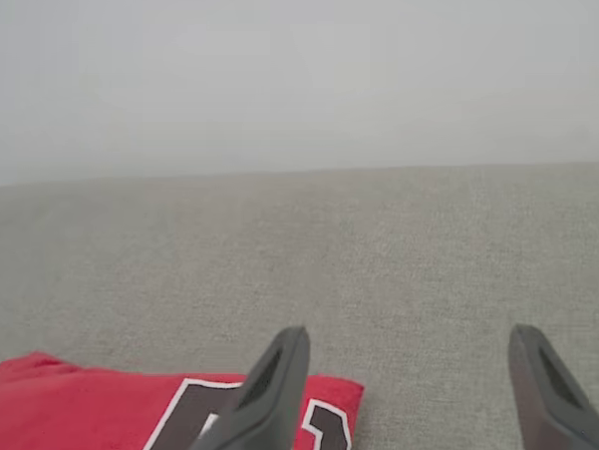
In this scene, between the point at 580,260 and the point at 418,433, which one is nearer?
the point at 418,433

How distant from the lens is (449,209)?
0.359 metres

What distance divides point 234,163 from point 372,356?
50.6 cm

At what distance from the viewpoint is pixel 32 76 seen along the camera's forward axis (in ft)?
2.449

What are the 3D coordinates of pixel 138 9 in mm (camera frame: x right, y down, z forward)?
(-183, -249, 633)

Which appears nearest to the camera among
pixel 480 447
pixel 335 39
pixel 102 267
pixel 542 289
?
pixel 480 447

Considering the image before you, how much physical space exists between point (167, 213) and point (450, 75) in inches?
13.31

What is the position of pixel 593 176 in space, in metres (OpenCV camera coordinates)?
(0.230, -0.040, 0.358)

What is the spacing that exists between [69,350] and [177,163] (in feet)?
1.516

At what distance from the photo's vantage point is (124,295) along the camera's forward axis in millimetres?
357

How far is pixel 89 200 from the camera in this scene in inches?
20.45

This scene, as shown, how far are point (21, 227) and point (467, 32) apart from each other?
1.561ft

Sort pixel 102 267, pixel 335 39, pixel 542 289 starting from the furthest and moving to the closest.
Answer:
pixel 335 39 → pixel 102 267 → pixel 542 289

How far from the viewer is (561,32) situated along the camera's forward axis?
48.4 cm

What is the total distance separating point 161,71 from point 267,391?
646mm

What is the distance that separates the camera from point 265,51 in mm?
611

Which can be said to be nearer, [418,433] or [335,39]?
[418,433]

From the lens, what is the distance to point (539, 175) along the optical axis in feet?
1.238

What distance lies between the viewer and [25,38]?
0.710 meters

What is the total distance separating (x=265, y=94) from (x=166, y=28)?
0.436ft

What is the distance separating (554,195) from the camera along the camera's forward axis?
346 millimetres

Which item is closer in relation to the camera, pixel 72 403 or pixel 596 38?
pixel 72 403

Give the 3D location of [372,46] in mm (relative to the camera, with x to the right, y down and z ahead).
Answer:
(83, -200, 563)
